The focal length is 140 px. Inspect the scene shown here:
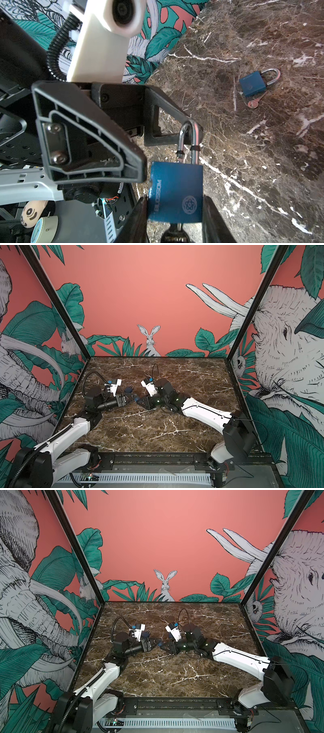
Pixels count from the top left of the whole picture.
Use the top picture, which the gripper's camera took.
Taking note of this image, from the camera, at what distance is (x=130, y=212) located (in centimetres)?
34.7

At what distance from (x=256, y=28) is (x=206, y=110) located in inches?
9.17

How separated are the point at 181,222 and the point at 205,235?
0.019m

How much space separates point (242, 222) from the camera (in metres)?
0.206

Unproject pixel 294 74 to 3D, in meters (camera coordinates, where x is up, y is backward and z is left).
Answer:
(0.084, -0.239, -0.250)

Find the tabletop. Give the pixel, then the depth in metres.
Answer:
[274,168], 0.206 metres

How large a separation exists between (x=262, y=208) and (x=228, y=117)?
165 millimetres

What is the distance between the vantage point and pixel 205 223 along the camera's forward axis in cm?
6.6

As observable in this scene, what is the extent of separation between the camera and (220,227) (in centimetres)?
6.0

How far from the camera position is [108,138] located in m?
0.079

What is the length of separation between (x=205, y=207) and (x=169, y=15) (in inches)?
24.46

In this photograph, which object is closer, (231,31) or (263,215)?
(263,215)

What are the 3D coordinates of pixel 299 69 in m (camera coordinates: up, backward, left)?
(0.091, -0.236, -0.257)

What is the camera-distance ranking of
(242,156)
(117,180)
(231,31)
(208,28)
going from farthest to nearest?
(208,28), (231,31), (242,156), (117,180)

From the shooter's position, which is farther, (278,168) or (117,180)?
(278,168)

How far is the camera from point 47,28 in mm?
421

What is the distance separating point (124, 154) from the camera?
0.250 feet

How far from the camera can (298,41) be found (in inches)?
10.08
